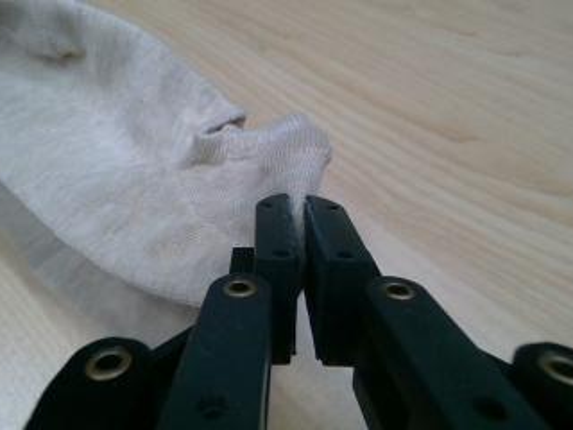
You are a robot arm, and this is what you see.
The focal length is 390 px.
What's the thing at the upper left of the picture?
It's a piece of light grey or beige knit fabric, possibly a sock or part of a garment.
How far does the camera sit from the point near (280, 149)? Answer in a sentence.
Measured from the camera, the point near (280, 149) is 5.0 inches away.
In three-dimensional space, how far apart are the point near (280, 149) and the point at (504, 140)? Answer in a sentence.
As the crow flies, the point near (280, 149) to the point at (504, 140) is 5.6 inches.
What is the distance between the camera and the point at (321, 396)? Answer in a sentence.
The distance between the lens and the point at (321, 396) is 5.0 inches.
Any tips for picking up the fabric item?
Pinch a raised fold or edge gently and lift slowly so the knit doesn't stretch or slip out.
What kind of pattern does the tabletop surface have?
It has a light wood-grain pattern with soft, streaky lines.
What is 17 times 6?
17 times 6 is 102.
